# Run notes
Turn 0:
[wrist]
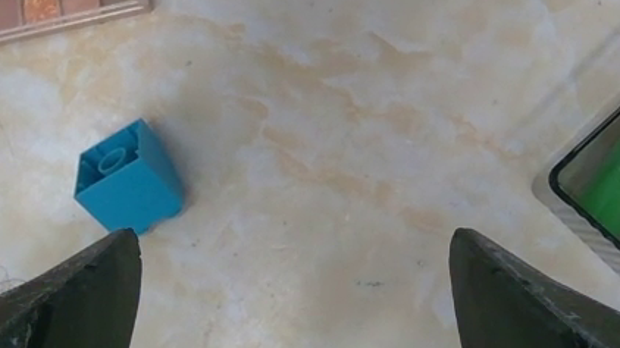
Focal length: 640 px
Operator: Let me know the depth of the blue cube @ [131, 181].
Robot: 24 centimetres.
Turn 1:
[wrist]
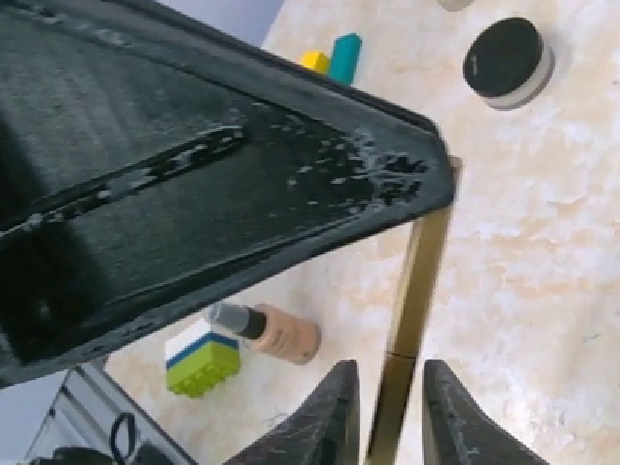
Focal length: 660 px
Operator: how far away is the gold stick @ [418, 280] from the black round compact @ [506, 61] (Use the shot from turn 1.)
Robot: 39 centimetres.
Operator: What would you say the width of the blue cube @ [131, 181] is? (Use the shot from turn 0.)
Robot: 4 centimetres.
